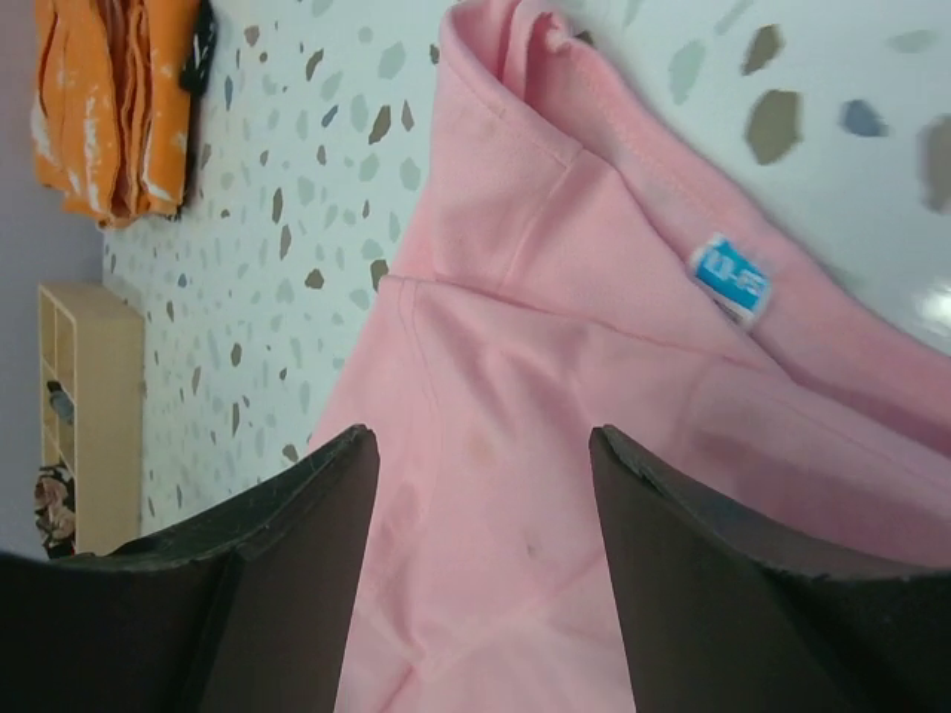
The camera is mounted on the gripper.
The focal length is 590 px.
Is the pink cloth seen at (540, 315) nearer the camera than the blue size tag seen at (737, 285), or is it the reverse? blue size tag
